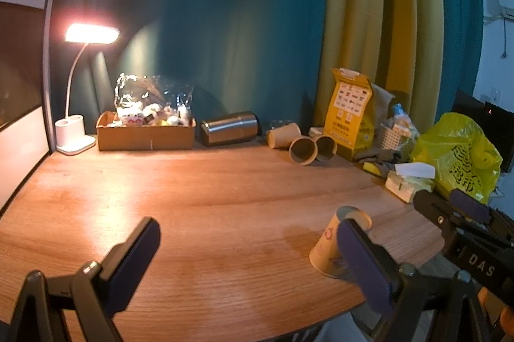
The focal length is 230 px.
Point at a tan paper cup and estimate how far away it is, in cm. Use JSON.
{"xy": [282, 137], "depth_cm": 64.2}
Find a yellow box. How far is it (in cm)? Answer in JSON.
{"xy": [351, 113], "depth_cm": 61.8}
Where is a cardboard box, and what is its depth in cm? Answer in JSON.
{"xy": [145, 137], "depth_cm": 52.4}
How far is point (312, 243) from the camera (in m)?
0.331
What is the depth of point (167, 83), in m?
0.580
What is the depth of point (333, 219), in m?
0.270
